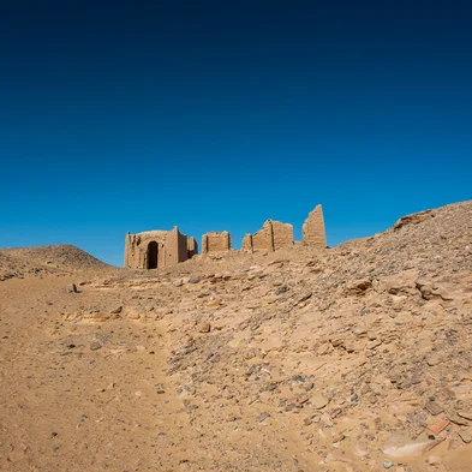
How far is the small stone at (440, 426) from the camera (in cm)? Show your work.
Endpoints: (428, 433), (449, 420)
Actual span ≈ 29.4 cm
Apparent span = √((449 − 428)² + (433 − 420)²) = 25 px
Focal length ≈ 370 px
Distance = focal length × actual span ÷ apparent span = 370 × 29.4 ÷ 25 = 435.1 cm
